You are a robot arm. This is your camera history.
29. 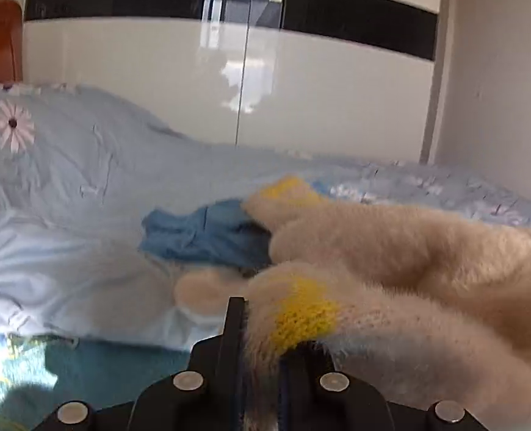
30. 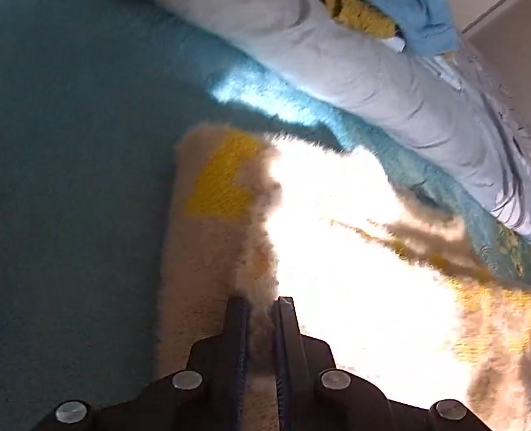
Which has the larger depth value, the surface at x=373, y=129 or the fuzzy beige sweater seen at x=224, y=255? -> The surface at x=373, y=129
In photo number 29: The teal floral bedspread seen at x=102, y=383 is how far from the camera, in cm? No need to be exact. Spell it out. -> Thirty-six centimetres
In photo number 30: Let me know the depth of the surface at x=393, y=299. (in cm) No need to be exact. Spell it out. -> Sixteen centimetres
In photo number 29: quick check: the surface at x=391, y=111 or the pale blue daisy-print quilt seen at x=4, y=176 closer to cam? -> The pale blue daisy-print quilt seen at x=4, y=176
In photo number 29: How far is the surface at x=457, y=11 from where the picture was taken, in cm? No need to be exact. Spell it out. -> Two hundred eighty-six centimetres
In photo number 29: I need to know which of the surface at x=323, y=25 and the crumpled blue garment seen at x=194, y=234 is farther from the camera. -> The surface at x=323, y=25
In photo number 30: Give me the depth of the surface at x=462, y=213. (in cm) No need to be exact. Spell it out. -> Thirty-seven centimetres
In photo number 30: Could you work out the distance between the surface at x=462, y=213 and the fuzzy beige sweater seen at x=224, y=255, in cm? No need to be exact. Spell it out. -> Thirty-three centimetres
